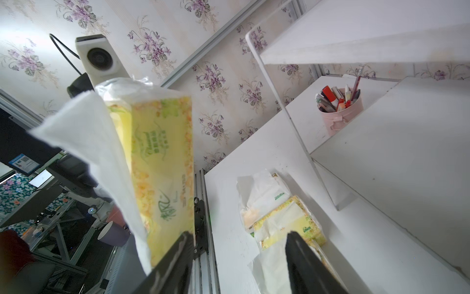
Tell me how to nudge the arm so it's aiming right at the yellow tissue pack near (x=150, y=111).
A: 1.8 inches right, 2.6 inches down
B: 1.8 inches left, 2.6 inches up
C: 1.8 inches left, 2.6 inches down
D: 1.8 inches right, 2.6 inches up
B

How far is the yellow tissue pack near (x=150, y=111) in front of your fingers, counting only the direction they point?
A: 0.8 inches
B: 1.2 inches
A

